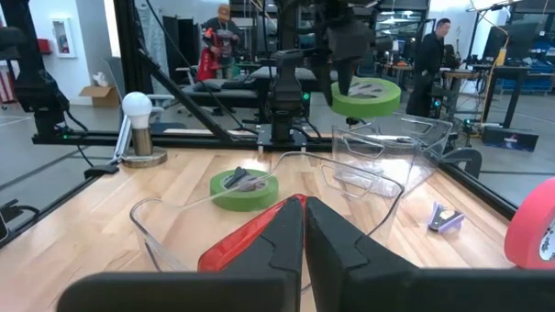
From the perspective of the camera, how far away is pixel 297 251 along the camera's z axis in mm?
66

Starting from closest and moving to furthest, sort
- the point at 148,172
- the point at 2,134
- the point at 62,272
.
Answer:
the point at 62,272
the point at 148,172
the point at 2,134

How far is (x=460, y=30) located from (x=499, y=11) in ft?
1.803

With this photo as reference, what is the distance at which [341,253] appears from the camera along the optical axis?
0.066 metres

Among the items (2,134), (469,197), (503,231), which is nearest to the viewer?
(503,231)

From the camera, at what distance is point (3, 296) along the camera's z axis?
301 mm

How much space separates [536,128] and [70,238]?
6.108 meters

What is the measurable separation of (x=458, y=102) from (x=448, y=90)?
1.928 feet

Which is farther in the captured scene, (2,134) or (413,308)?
(2,134)

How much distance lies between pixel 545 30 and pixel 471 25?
123.8 centimetres

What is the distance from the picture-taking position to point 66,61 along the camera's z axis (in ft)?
16.062

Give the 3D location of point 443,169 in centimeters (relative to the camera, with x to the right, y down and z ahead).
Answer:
(37.3, 3.0, 66.8)

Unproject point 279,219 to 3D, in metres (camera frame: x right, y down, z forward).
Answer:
(0.000, 0.018, 0.084)

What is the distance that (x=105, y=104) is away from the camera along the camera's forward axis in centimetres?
502.5

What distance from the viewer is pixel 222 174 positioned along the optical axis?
0.512 metres

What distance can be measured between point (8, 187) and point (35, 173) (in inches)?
10.75

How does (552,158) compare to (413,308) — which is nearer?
(413,308)

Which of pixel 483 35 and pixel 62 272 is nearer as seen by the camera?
pixel 62 272

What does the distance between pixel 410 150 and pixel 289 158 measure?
26.9 cm

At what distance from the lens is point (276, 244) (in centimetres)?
6.8

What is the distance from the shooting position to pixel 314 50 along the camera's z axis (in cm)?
46.6

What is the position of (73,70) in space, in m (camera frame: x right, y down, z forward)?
(-3.442, -1.449, 4.984)

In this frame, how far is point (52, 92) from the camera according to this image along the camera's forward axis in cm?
72.9
